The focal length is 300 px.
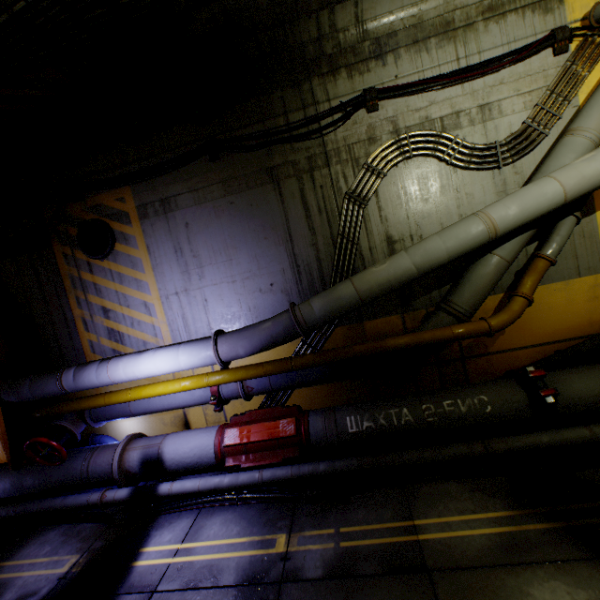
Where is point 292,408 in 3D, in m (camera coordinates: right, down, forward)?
(-0.12, 1.89, 5.24)

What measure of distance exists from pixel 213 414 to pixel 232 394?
1.31 metres

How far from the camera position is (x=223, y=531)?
13.2 feet

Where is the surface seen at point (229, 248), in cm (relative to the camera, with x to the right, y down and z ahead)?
(-139, -100, 590)

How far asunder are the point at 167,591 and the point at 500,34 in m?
9.12

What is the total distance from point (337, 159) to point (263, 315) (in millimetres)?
3223

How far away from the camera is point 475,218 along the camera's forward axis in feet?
13.8

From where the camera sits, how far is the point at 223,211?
583 cm

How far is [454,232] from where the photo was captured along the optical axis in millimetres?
4242

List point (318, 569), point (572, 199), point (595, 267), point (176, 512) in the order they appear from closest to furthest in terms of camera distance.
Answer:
point (318, 569) → point (572, 199) → point (176, 512) → point (595, 267)

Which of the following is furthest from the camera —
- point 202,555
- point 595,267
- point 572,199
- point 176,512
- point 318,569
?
point 595,267

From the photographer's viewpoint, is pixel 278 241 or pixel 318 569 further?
pixel 278 241

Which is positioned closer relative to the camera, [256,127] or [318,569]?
[318,569]

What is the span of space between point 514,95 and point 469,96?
71 centimetres

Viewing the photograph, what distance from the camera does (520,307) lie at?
445cm

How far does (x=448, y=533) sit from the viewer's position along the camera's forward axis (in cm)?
325

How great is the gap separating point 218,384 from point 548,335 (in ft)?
19.2

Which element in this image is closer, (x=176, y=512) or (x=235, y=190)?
(x=176, y=512)

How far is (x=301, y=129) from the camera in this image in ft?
18.0

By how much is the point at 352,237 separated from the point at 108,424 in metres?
6.66

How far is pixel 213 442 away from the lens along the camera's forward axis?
16.7ft

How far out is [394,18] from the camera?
5.04 metres

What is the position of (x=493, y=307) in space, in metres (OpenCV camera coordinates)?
(3.48, 0.13, 5.39)
